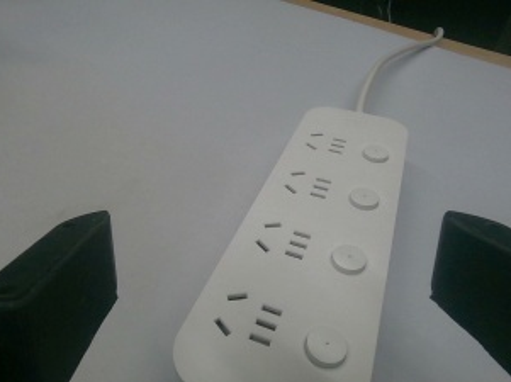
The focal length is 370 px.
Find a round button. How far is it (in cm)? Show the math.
Location: (326, 345)
Edge pixels: (306, 348), (347, 348)
Size in the image = 347 − 306 = 41 px
True size ≈ 1.4 cm
Distance = focal length × true size ÷ size in the image = 370 × 1.4 ÷ 41 = 12.6 cm
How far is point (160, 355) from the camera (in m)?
0.157
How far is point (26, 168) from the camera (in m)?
0.248
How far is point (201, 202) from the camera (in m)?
0.227
